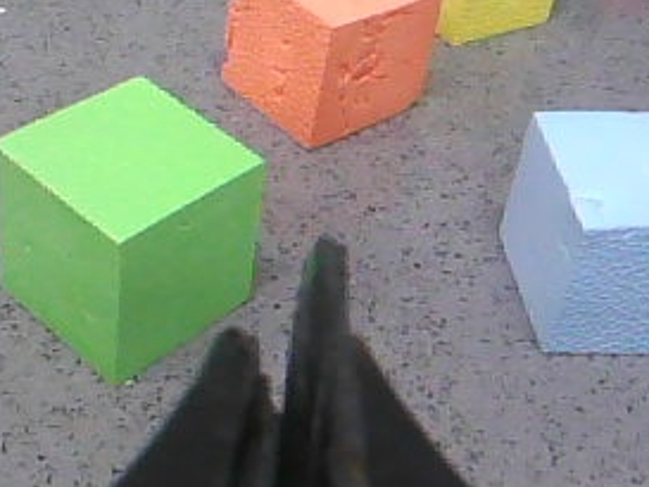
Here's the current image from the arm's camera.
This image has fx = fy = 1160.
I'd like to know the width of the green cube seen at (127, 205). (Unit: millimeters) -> Somewhere near 90 mm.
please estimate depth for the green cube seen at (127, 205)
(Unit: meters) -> Roughly 0.34 m.
